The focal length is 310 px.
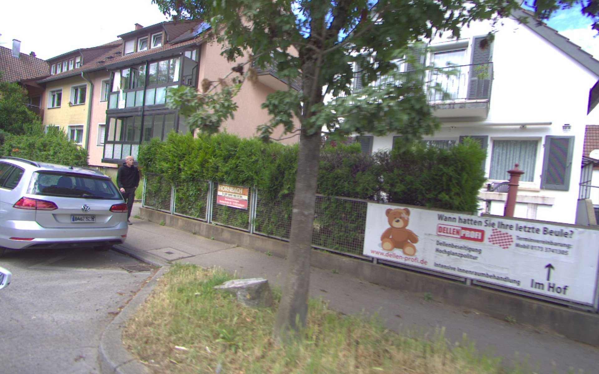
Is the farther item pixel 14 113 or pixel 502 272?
pixel 14 113

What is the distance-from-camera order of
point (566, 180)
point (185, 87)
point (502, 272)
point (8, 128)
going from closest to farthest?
point (185, 87)
point (502, 272)
point (566, 180)
point (8, 128)

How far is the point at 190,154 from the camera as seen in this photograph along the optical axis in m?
7.97

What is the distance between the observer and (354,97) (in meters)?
1.85

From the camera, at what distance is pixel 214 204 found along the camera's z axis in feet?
25.2

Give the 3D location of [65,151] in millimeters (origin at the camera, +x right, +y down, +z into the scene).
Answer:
(-10006, -1804, 13080)

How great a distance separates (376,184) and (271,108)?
10.8 ft

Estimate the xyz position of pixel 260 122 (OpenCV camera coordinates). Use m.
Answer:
(-2.45, -4.23, 18.43)

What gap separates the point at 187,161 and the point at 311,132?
6.23m

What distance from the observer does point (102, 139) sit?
65.8ft

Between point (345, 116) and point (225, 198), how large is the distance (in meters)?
5.67

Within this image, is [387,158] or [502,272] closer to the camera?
[502,272]

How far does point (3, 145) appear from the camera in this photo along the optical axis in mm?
18590

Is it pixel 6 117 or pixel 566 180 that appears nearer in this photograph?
pixel 566 180

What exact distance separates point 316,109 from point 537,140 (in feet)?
28.0

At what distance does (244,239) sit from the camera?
684 centimetres

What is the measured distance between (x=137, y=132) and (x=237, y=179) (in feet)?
51.6

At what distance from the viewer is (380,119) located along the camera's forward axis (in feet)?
6.48

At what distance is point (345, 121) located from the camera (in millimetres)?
2161

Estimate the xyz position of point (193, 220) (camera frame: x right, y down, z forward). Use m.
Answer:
(-2.75, 0.62, 7.91)

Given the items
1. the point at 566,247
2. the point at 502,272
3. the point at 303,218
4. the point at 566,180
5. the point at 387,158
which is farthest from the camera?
the point at 566,180

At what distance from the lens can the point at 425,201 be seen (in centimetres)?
541

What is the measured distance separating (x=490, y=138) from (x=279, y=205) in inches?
251
